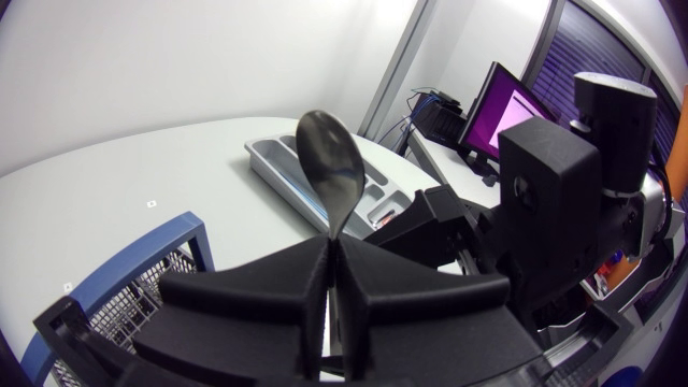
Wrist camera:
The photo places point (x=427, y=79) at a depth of 165.6 cm.
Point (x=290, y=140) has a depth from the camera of 61.7 cm.
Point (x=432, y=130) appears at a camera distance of 120.4 cm.
